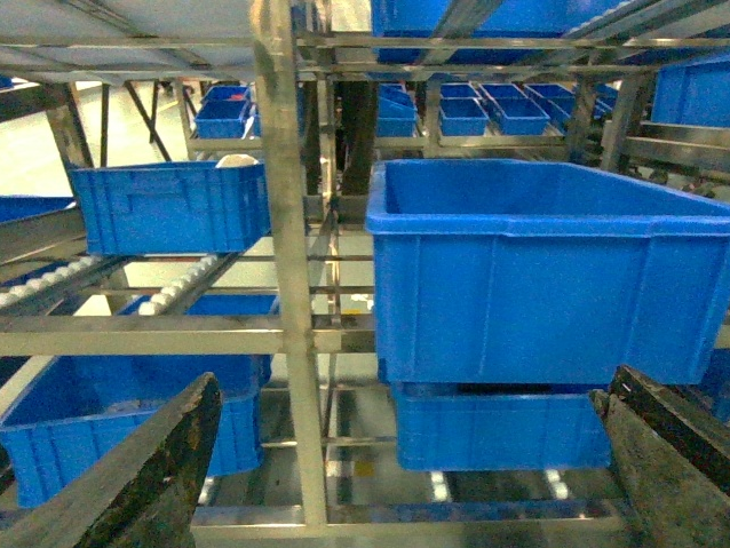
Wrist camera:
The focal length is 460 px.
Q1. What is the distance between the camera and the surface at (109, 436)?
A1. ~81.9 cm.

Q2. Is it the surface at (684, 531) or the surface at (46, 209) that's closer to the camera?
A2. The surface at (684, 531).

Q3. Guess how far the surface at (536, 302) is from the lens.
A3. ~41.7 cm.

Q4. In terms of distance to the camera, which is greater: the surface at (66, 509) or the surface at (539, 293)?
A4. The surface at (539, 293).

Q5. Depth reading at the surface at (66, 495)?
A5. ~6.6 cm.

